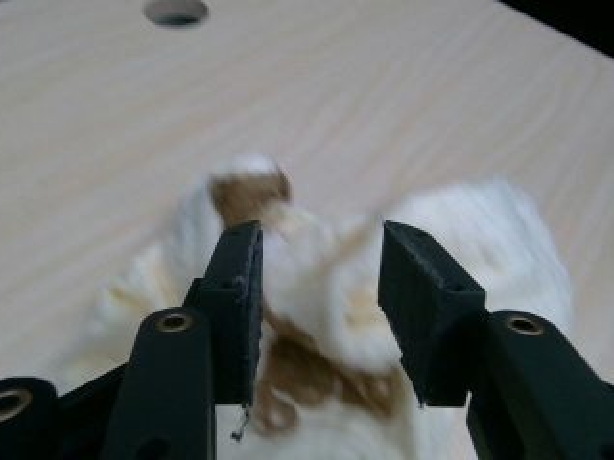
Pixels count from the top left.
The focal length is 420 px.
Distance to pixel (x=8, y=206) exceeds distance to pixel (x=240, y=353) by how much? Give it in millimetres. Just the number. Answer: 125
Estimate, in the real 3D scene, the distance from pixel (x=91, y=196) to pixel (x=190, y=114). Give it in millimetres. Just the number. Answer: 81
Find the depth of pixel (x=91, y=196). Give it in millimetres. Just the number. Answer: 212
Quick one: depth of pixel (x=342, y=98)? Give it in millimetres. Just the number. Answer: 284
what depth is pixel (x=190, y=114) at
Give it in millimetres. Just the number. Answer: 256
